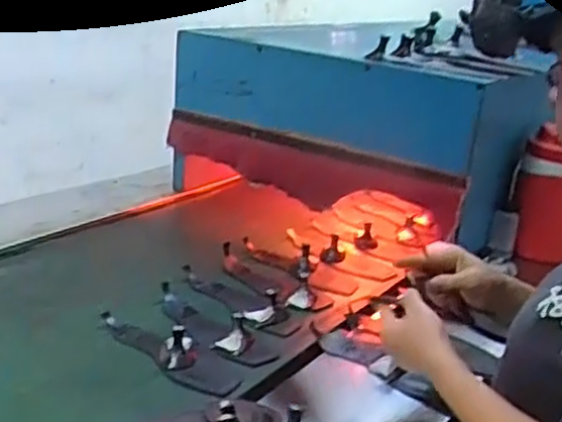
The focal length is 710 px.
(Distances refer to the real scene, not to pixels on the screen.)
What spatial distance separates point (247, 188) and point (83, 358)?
1.954ft

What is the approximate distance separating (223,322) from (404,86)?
527 mm

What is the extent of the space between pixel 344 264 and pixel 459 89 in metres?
0.376

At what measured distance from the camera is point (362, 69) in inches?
50.34

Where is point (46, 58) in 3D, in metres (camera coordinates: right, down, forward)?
(-0.761, -0.497, 2.324)

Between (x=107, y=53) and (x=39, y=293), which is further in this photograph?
(x=107, y=53)

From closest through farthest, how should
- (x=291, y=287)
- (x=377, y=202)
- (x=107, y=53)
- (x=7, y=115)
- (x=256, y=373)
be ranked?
(x=256, y=373) → (x=291, y=287) → (x=377, y=202) → (x=7, y=115) → (x=107, y=53)

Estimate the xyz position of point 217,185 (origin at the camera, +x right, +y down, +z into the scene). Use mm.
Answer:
(-135, -55, 1510)

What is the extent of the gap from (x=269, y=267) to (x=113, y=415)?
1.519 feet

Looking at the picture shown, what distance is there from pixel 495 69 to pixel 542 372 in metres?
0.657

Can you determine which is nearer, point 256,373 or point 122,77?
point 256,373

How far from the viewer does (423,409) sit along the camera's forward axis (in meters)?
0.874

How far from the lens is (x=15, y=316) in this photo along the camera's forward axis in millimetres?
1034

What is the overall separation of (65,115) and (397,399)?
1799mm

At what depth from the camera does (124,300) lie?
107.2 centimetres

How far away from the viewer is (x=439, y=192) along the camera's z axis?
1.238 meters

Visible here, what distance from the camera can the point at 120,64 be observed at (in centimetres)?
256.8

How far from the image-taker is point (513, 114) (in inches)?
50.72

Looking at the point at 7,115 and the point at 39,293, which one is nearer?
the point at 39,293

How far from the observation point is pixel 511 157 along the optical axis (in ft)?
4.366

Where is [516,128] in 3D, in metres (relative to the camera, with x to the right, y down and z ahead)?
(0.444, -0.155, 1.328)

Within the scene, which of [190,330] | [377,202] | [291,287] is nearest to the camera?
[190,330]

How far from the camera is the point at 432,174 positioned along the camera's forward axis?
4.065 feet
